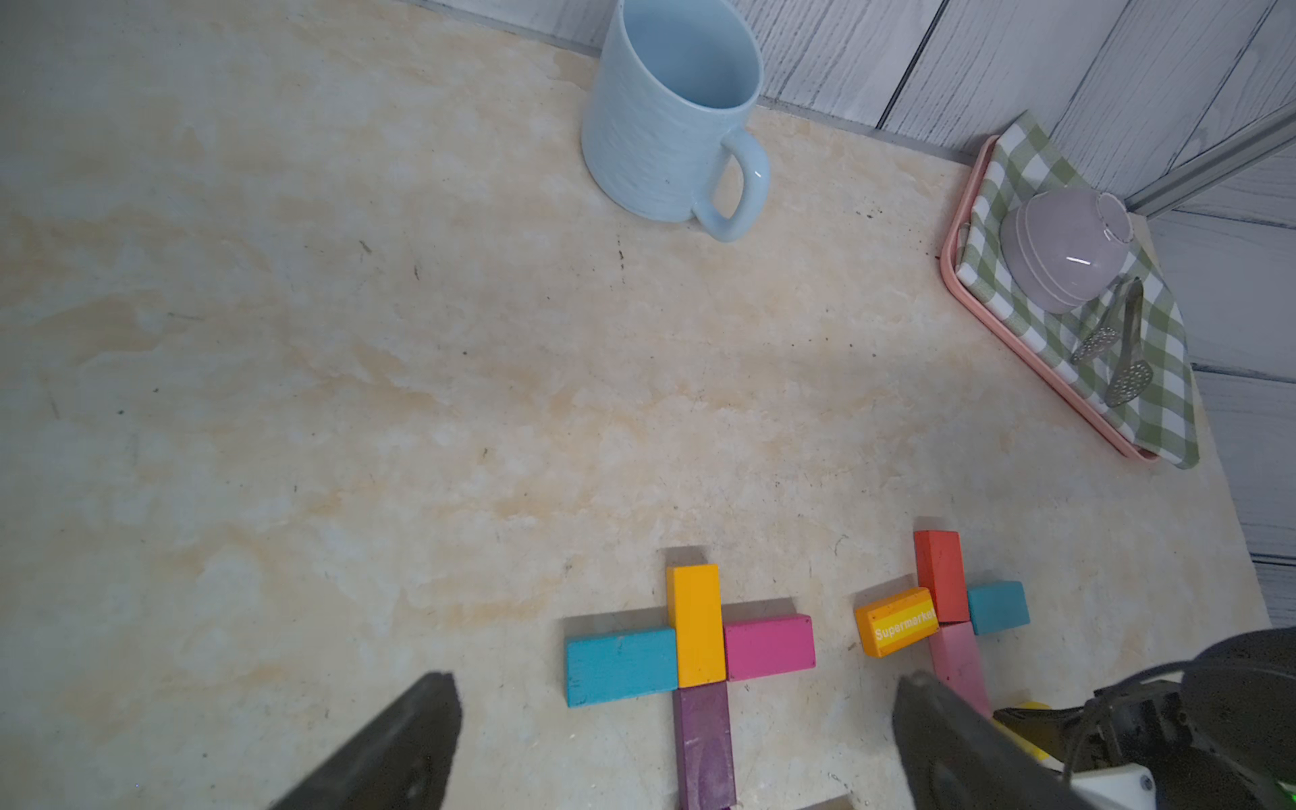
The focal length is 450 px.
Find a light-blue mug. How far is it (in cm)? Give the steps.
Position in the image: (681, 71)
Endpoints: (583, 121), (746, 121)
Size in the image = 746 − 583 = 163 px
Real size ≈ 10.5 cm
Depth = focal length × real size / size in the image = 450 × 10.5 / 163 = 29.0 cm
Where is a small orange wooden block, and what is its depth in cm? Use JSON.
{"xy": [898, 619], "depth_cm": 30.2}
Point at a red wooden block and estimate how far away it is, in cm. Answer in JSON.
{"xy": [938, 549], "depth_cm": 32.8}
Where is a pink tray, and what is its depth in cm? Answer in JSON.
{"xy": [960, 293], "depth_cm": 40.7}
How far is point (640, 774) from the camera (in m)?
0.24
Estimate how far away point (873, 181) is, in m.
0.42
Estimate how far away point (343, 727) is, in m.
0.21
